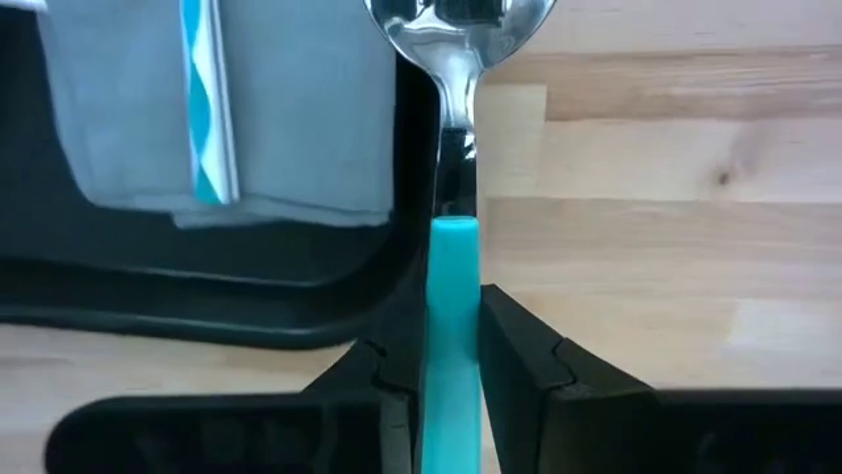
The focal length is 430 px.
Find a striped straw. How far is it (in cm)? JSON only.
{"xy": [215, 186], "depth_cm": 15.6}
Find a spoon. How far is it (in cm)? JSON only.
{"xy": [454, 37], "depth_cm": 8.2}
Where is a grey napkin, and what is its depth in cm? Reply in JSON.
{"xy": [308, 53], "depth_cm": 14.7}
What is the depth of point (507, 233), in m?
0.18
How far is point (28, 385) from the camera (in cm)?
22.6
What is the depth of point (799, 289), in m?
0.18
